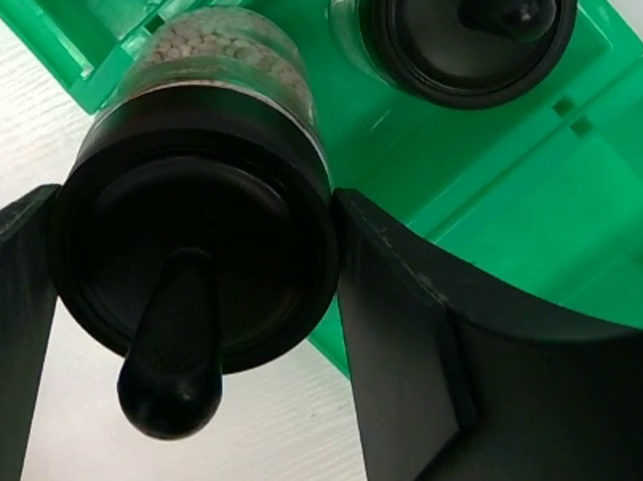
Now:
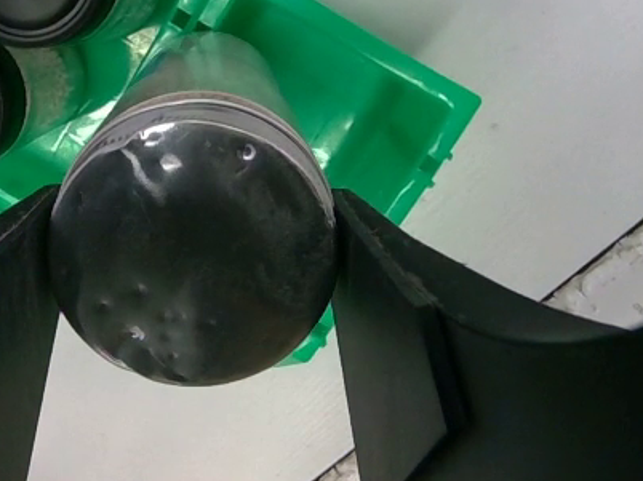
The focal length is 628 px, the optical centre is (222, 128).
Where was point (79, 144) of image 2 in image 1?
hidden
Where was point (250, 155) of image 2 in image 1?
moved
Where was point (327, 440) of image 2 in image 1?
out of view
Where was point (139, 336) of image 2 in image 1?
moved
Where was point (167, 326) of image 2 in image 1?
moved
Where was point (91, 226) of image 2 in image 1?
moved
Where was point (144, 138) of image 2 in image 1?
moved
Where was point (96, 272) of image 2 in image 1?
moved
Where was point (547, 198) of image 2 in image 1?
out of view
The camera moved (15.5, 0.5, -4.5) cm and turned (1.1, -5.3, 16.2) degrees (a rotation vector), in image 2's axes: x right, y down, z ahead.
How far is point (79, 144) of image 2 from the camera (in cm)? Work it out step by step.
In image 1: hidden, so can't triangulate
Estimated depth ≈ 35.1 cm
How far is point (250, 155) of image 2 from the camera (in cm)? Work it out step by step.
In image 1: it moved, so can't triangulate
Estimated depth ≈ 11.8 cm
